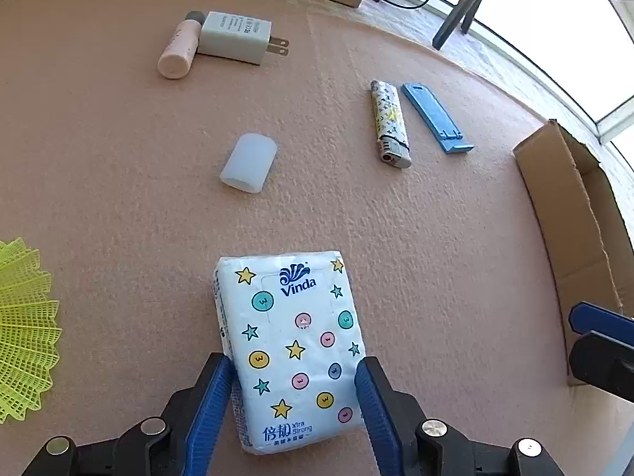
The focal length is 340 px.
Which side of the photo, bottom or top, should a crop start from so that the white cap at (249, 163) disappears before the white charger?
bottom
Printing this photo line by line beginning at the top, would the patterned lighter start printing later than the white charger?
yes
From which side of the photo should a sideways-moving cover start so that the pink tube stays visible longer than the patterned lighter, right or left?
right
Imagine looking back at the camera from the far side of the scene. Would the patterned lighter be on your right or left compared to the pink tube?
left
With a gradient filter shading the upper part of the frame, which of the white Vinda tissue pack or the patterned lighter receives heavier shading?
the patterned lighter
